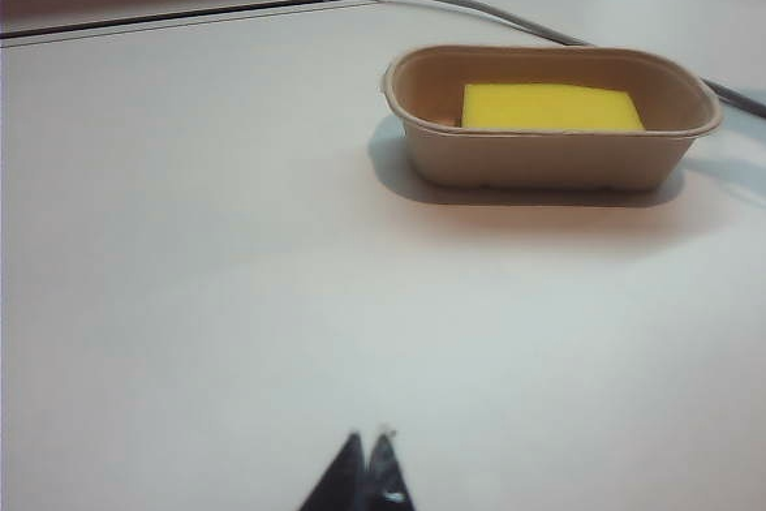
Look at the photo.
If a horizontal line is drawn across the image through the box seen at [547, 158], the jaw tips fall below it.
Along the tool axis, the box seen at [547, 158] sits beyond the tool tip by 225 millimetres.
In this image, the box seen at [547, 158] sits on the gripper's right.
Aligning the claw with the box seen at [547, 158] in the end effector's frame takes 70 millimetres right and 42 millimetres down.
